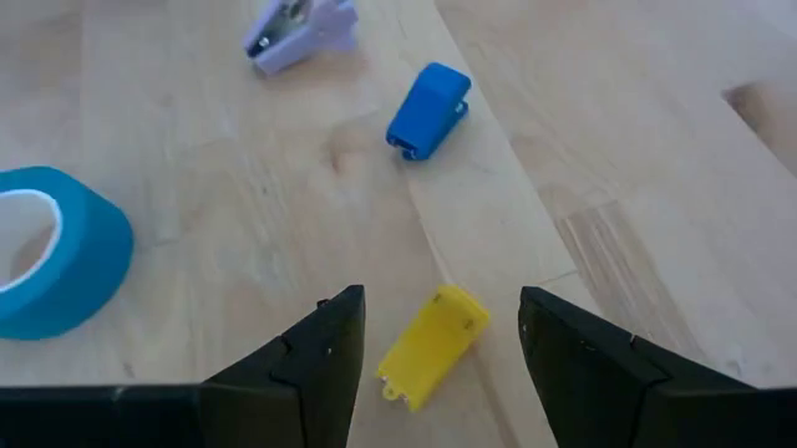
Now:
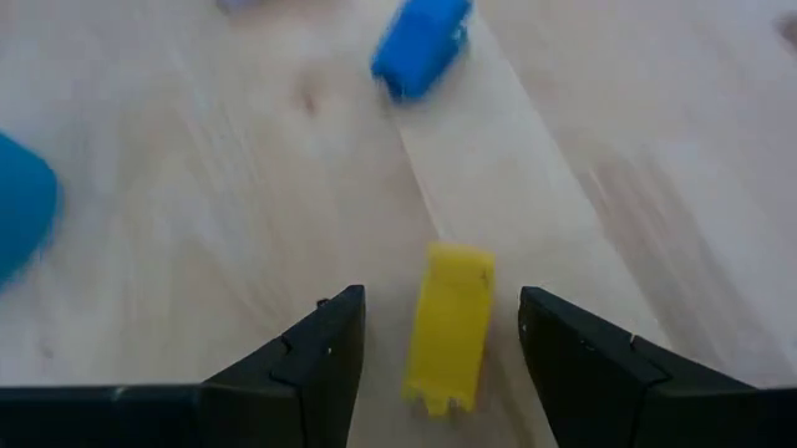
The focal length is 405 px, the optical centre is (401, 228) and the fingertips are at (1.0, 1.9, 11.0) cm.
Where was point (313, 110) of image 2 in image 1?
[339, 168]
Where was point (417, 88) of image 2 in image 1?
[425, 151]
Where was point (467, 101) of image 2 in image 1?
[467, 160]
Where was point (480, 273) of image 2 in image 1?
[467, 322]
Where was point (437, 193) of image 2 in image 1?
[442, 242]
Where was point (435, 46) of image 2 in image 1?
[440, 117]
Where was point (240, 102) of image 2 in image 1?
[278, 161]
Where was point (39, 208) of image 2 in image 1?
[118, 253]
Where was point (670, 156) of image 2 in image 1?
[633, 205]
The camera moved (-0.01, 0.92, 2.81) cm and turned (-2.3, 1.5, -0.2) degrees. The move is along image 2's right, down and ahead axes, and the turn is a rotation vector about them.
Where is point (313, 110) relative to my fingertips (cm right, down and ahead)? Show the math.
In image 1: (339, 168)
Lens distortion: small
Without the rotation = (339, 168) rotated by (2.3, -1.5, 0.2) degrees = (328, 151)
Disparity in y = 151 − 110 = 41 px
Pixels from centre = 151 − 228 = -77 px
Depth = (focal length × move down − pixels from centre × move ahead) ÷ disparity = (405 × 0.92 − (-77) × 2.81) ÷ 41 = (372.6 − (-216.37)) ÷ 41 = 588.97 ÷ 41 = 14.4 cm
Right of the camera = (x − centre x) × depth ÷ focal length = (313 − 401) × 14.4 ÷ 405 = -3.1 cm
Down from the camera = (y − centre y) × depth ÷ focal length = (110 − 228) × 14.4 ÷ 405 = -4.2 cm
Offset = (right, down, depth) − fingertips = (-3.1, -4.2, 14.4) − (1.0, 1.9, 11.0) = (-4.1, -6.1, 3.4) cm
Would closing now pinch that exact spot? no
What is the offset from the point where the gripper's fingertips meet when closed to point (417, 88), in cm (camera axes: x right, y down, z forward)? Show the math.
In image 1: (425, 151)
Lens distortion: small
Without the rotation = (425, 151) rotated by (2.3, -1.5, 0.2) degrees = (415, 134)
Disparity in y = 134 − 88 = 46 px
Pixels from centre = 134 − 228 = -94 px
Depth = (focal length × move down − pixels from centre × move ahead) ÷ disparity = (405 × 0.92 − (-94) × 2.81) ÷ 46 = (372.6 − (-264.14)) ÷ 46 = 636.74 ÷ 46 = 13.8 cm
Right of the camera = (x − centre x) × depth ÷ focal length = (417 − 401) × 13.8 ÷ 405 = 0.5 cm
Down from the camera = (y − centre y) × depth ÷ focal length = (88 − 228) × 13.8 ÷ 405 = -4.8 cm
Offset = (right, down, depth) − fingertips = (0.5, -4.8, 13.8) − (1.0, 1.9, 11.0) = (-0.5, -6.7, 2.8) cm
Would closing now pinch that exact spot? no
